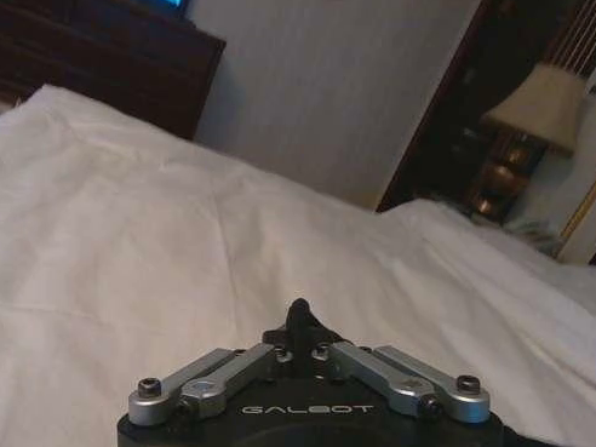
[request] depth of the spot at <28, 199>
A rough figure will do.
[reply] Roughly 59 centimetres.
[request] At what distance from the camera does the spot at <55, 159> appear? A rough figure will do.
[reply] Depth: 74 centimetres.
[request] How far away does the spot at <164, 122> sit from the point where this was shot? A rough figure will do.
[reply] The depth is 255 centimetres.
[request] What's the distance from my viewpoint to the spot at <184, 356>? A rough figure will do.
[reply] Roughly 43 centimetres.
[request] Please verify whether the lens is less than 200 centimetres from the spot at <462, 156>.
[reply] no
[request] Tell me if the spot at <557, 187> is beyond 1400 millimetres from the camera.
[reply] yes
